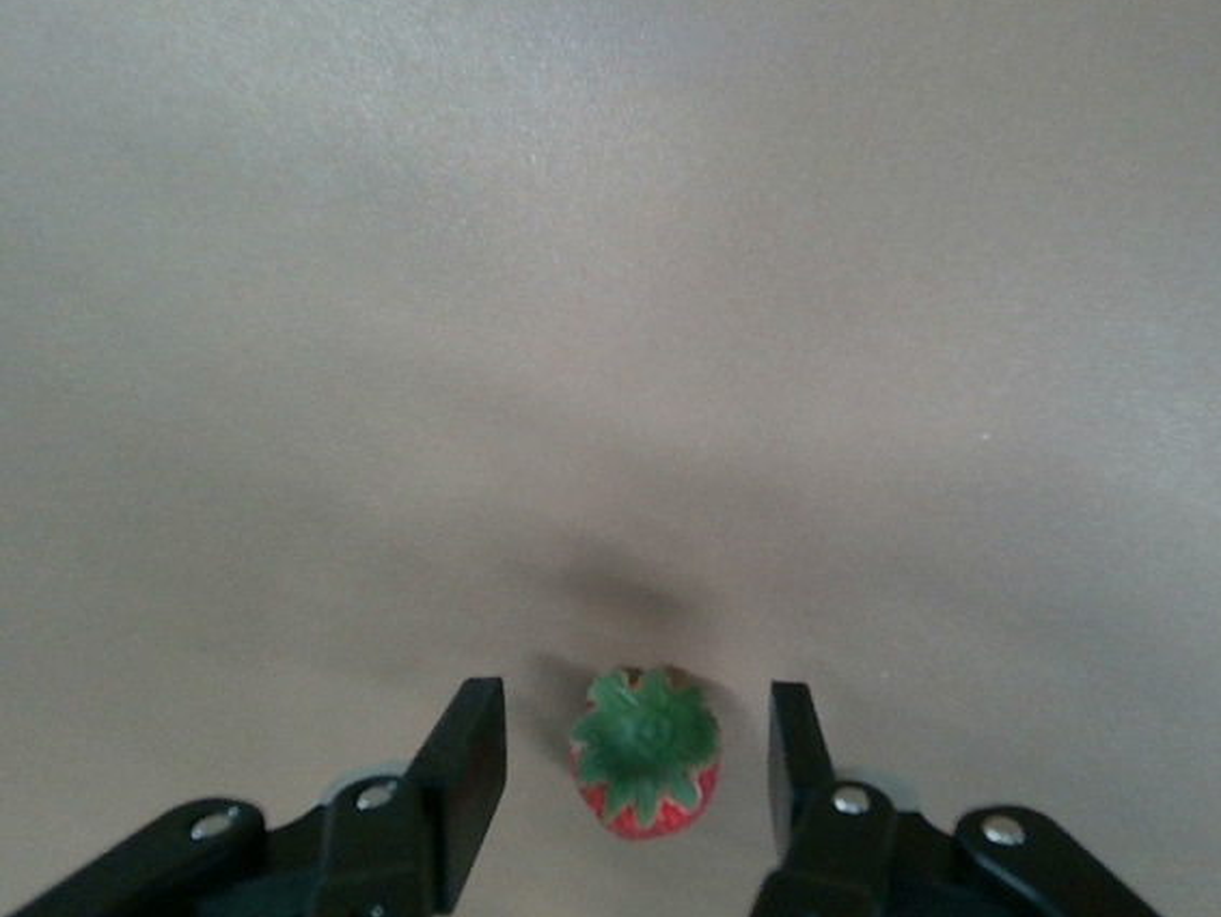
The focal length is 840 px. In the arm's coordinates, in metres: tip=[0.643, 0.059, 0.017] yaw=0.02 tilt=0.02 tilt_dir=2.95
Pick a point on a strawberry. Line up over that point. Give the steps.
Strawberry: pixel (643, 747)
Where the gripper would land: (640, 725)
Gap right in the picture ≈ 0.001 m
Gap up in the picture ≈ -0.003 m
Picture right, in the arm's axes = (cos(yaw), sin(yaw)) = (cos(0.02), sin(0.02)) = (1.000, 0.020)
Picture up, in the arm's axes = (-sin(yaw), cos(yaw)) = (-0.020, 1.000)
Move = gap right × picture right + gap up × picture up = 0.001 × (1.000, 0.020) + (-0.003) × (-0.020, 1.000) = (0.001, -0.003) m
Goal = tip + move = (0.643, 0.059) + (0.001, -0.003) = (0.644, 0.056) m
Length of the move = √(0.001² + (-0.003)²) = 0.003 m
Lined up already (within 0.02 m)? 0.003 < 0.02, so yes
